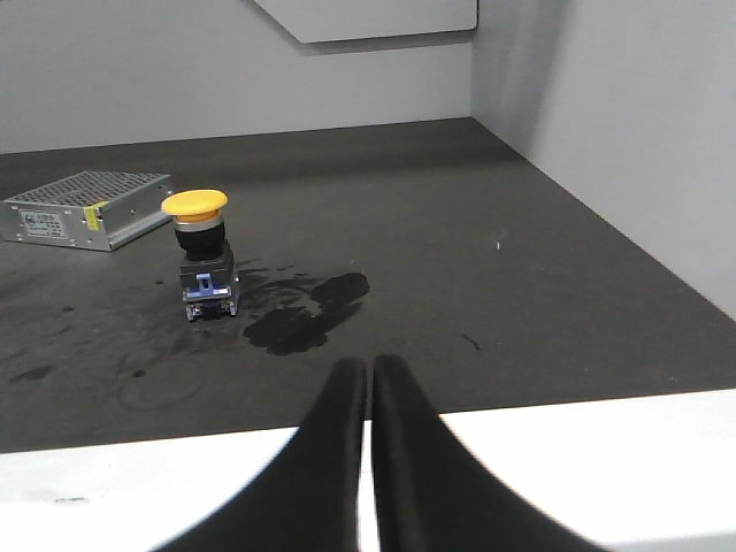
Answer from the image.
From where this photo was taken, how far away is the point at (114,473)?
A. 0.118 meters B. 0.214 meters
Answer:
B.
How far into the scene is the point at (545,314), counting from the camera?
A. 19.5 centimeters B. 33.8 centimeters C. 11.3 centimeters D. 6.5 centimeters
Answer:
B.
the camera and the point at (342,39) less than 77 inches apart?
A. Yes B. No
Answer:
A.
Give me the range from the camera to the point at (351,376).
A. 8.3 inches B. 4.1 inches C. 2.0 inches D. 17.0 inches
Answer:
B.
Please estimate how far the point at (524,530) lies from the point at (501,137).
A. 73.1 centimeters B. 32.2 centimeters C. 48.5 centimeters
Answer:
A.
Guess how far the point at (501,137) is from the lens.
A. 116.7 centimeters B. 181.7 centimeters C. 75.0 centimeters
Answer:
C.
